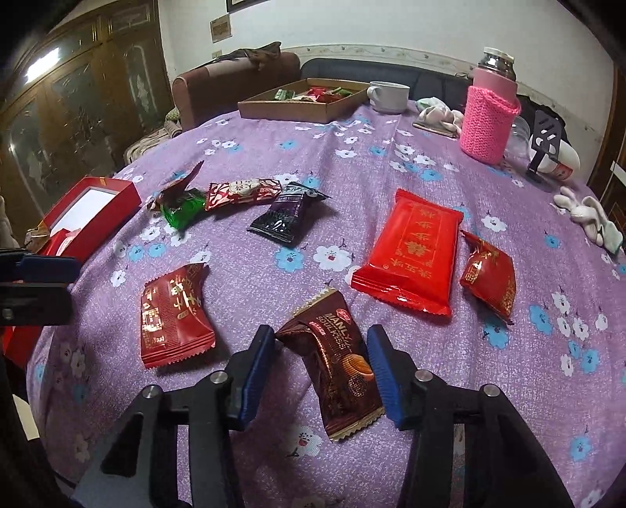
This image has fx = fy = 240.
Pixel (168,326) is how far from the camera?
0.115 m

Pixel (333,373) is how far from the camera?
0.098 m

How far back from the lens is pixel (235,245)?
0.178 m

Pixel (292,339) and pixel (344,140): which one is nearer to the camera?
pixel (292,339)

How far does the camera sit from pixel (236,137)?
0.332 m

